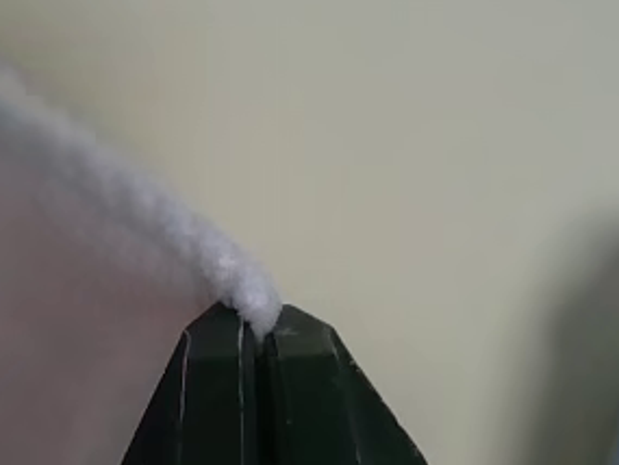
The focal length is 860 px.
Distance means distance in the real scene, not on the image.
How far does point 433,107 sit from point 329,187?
38mm

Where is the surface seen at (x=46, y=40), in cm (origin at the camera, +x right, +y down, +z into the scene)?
(-6.1, -4.5, 19.6)

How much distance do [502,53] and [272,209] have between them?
82 mm

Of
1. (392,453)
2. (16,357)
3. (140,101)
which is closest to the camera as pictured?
(392,453)

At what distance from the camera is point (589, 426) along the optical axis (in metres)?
0.212

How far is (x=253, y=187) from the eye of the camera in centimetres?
20.2

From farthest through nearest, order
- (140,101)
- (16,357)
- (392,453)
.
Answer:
1. (140,101)
2. (16,357)
3. (392,453)

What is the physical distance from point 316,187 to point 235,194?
0.020 metres

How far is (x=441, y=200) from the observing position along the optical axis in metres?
0.219

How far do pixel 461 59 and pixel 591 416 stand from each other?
0.311 ft

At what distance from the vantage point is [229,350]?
0.370ft

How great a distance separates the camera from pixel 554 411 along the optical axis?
0.210 m

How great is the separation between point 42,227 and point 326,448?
0.074 meters

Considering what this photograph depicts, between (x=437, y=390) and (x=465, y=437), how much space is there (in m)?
0.012

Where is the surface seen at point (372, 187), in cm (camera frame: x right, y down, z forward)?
(1.4, -1.1, 21.3)

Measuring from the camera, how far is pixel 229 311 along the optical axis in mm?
124

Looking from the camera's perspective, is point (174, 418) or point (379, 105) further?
point (379, 105)

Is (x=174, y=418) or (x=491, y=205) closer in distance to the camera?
(x=174, y=418)

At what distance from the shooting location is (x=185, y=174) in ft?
0.646

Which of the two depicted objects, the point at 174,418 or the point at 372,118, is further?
the point at 372,118

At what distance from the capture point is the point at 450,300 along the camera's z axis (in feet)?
0.690

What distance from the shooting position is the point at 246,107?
0.209 meters

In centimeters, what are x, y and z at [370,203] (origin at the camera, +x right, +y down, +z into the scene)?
(1.4, -0.7, 21.1)
